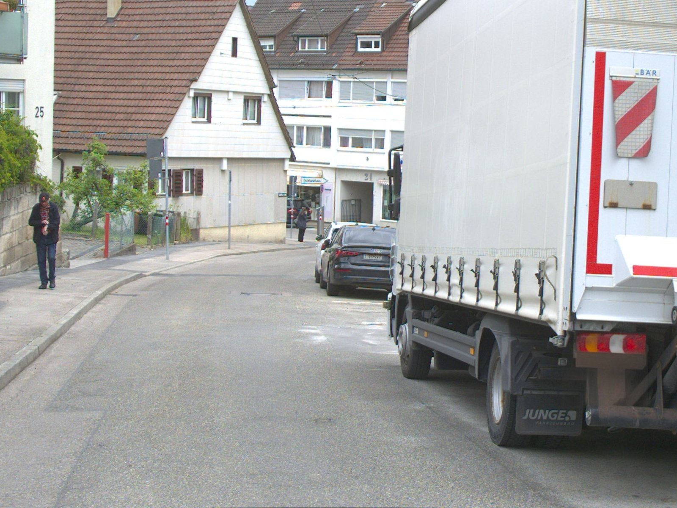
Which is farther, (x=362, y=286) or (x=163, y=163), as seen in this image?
(x=163, y=163)

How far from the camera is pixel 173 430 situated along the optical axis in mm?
10575

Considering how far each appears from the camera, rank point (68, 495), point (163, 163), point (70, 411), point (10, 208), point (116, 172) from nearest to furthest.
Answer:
point (68, 495) → point (70, 411) → point (10, 208) → point (163, 163) → point (116, 172)

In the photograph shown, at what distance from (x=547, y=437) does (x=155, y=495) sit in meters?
2.71

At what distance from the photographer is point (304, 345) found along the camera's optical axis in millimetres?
17484

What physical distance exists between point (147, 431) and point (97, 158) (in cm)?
4813

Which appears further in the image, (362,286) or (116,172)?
(116,172)

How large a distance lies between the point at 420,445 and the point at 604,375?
245 cm

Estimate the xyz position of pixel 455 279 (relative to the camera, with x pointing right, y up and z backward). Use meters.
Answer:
(0.91, -0.20, -11.34)

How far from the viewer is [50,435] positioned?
34.0ft

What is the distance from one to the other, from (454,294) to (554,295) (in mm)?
3453

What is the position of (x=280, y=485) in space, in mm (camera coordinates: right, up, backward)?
(-341, -1346, -8485)

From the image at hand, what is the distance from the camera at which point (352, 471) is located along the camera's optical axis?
8.91m

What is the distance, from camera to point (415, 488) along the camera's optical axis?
27.6 ft

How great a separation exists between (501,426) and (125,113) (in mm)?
49229

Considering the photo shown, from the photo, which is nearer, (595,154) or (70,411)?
(595,154)

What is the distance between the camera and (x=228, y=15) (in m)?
58.7

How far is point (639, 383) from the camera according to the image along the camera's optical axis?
7.87 metres

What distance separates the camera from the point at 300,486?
8412 mm

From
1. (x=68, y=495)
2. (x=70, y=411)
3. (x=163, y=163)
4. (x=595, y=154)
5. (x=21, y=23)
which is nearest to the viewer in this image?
(x=595, y=154)

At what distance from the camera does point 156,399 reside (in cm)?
1220

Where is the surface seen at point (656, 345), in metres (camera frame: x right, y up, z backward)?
(1.96, -0.56, -8.96)

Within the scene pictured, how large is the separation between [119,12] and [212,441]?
178ft
